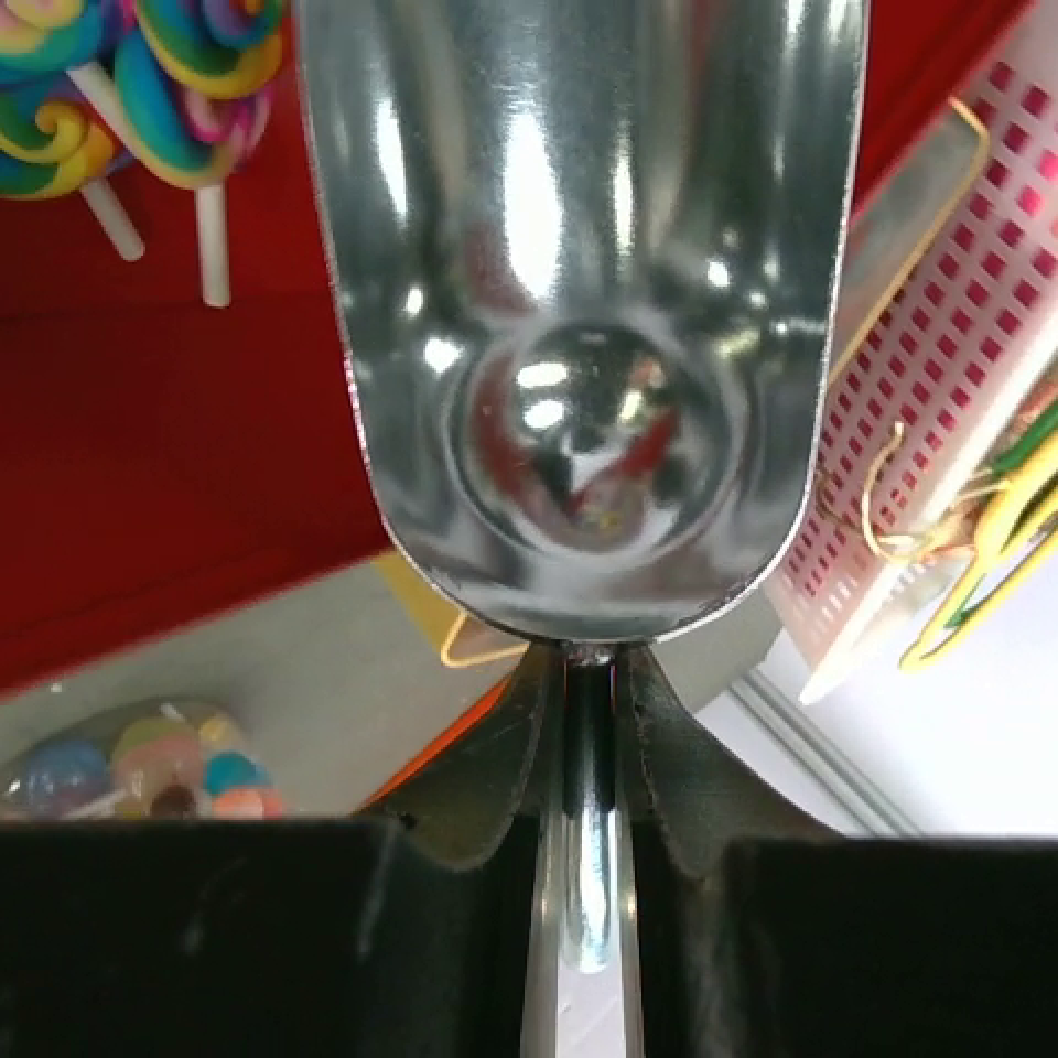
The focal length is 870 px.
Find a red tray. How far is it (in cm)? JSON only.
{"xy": [135, 457], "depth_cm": 14.4}
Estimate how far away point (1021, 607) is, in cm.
60.8
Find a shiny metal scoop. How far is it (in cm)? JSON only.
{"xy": [585, 197], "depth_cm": 9.8}
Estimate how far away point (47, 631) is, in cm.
11.0
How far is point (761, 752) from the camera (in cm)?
85.2
